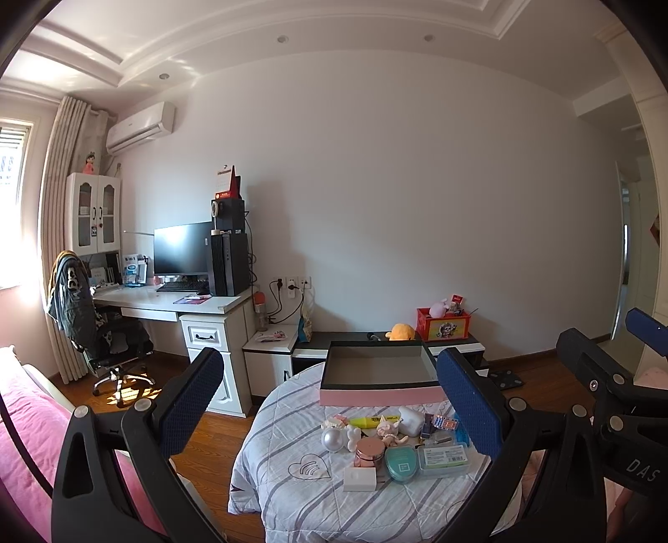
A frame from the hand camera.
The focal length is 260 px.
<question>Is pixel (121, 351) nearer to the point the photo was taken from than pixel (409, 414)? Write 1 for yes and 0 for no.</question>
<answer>0</answer>
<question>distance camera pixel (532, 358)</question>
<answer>around 5.6 ft</answer>
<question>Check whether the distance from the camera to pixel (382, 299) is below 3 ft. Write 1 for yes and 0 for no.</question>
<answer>0</answer>
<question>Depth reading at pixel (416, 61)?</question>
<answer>around 4.7 ft</answer>
